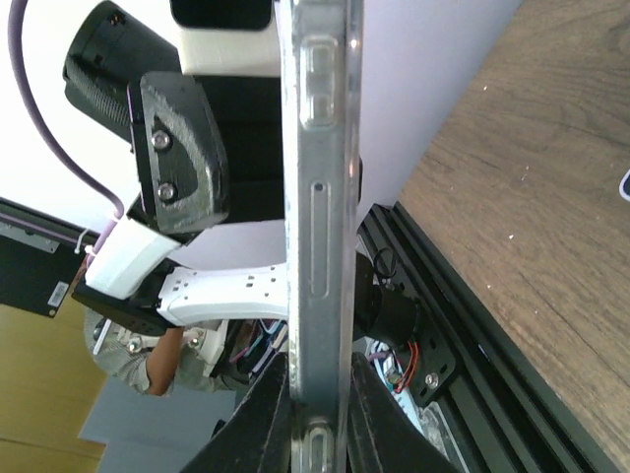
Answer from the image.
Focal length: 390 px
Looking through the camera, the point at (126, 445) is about 281.8 centimetres away.
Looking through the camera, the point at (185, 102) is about 14.5 centimetres away.
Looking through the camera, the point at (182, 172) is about 15.9 centimetres away.
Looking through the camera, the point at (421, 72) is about 62.8 centimetres away.
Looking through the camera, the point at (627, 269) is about 27.4 centimetres away.
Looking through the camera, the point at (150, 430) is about 291.8 centimetres away.
